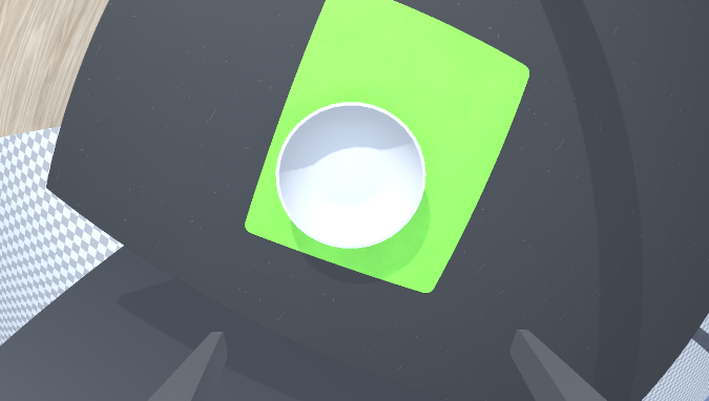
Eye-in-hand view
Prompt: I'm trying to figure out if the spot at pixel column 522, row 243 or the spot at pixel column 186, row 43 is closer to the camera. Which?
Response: spot at pixel column 186, row 43

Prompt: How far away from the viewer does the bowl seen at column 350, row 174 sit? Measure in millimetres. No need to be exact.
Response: 351

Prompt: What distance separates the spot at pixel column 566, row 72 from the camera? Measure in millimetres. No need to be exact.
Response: 334

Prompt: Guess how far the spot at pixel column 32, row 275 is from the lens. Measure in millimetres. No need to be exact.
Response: 1259

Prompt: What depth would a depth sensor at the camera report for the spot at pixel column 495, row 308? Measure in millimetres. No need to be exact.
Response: 411

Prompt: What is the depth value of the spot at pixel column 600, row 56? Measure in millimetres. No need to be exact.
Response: 328

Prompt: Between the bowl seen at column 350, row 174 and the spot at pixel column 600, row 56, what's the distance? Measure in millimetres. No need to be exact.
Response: 333

